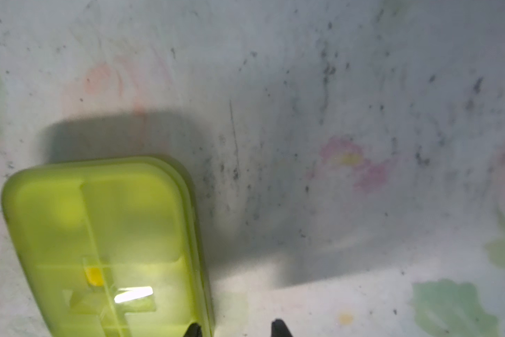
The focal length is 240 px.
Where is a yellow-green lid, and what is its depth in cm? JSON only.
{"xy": [99, 219], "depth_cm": 8.7}
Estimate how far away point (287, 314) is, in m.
0.116
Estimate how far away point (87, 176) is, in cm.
8.3
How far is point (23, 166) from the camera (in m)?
0.106
